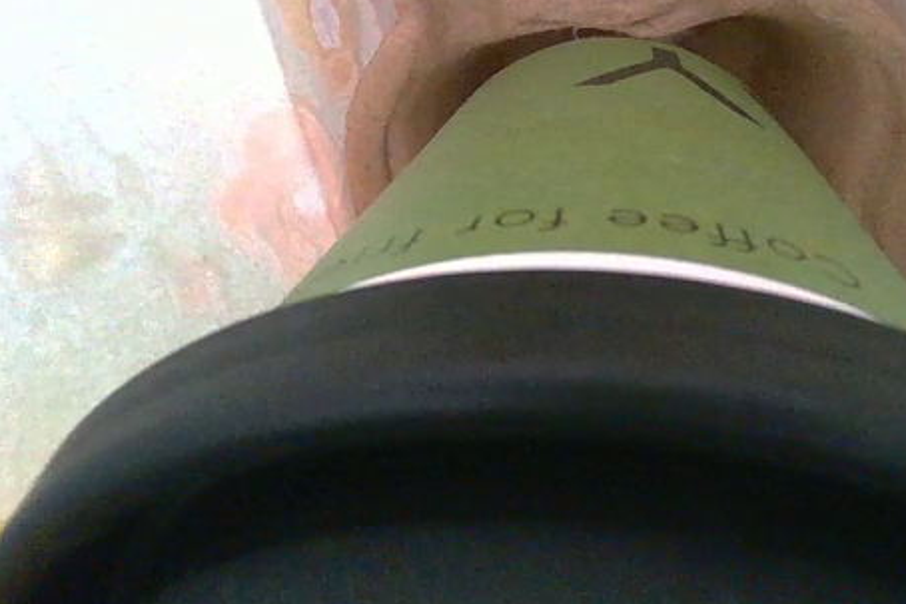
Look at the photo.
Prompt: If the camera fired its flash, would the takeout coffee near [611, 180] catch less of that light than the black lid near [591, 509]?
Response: yes

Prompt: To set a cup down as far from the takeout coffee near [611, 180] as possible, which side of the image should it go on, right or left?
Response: left

